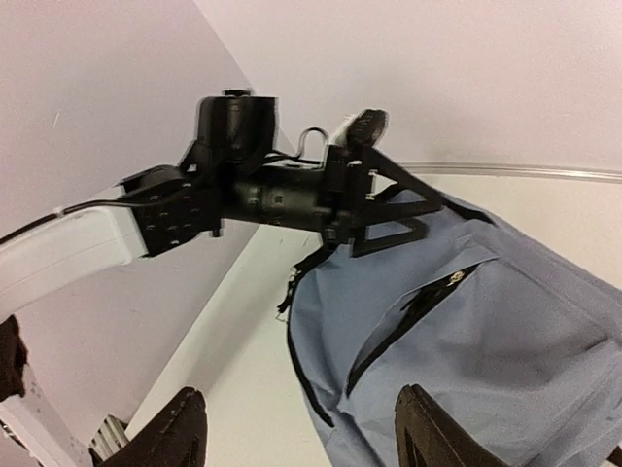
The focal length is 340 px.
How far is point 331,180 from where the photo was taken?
10.69 inches

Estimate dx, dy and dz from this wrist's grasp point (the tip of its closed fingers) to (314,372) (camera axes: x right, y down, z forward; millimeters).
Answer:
(10, 114, 286)

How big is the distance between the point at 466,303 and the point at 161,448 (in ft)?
0.84

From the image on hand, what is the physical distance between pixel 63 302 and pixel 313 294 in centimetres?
42.9

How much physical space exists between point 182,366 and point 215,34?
69.1cm

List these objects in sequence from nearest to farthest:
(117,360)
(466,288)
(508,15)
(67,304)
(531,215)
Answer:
(466,288) < (508,15) < (531,215) < (67,304) < (117,360)

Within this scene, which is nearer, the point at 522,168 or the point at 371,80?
the point at 522,168

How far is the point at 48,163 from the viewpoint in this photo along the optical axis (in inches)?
16.95

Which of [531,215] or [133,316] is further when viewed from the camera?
[133,316]

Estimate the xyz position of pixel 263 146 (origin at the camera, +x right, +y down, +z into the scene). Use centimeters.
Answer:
(-3.5, -7.6, 28.4)

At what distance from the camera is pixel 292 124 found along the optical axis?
0.76m

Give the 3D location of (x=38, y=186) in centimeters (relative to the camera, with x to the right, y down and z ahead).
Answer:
(-43.1, -7.8, 42.2)

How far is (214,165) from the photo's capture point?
27.2 centimetres

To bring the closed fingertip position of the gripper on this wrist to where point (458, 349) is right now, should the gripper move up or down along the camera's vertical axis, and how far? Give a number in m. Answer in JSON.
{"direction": "down", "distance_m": 0.043}

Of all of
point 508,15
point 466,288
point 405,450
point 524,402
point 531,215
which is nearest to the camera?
point 405,450

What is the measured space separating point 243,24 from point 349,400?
0.67m

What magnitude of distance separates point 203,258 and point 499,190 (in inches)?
22.45

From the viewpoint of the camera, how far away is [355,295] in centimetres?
40.0

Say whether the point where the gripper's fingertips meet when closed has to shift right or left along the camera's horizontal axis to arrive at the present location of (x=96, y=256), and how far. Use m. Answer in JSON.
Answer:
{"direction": "left", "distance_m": 0.170}

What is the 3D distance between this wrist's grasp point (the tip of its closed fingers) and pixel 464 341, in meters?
0.20

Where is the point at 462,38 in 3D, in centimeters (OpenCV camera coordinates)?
(23.3, -28.8, 39.8)

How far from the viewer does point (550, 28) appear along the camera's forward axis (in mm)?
305

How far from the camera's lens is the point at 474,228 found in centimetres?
30.5

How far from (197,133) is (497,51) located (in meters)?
0.43

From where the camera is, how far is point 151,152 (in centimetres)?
57.0

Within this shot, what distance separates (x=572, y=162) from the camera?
42.9 cm

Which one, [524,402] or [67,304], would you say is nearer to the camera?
[524,402]
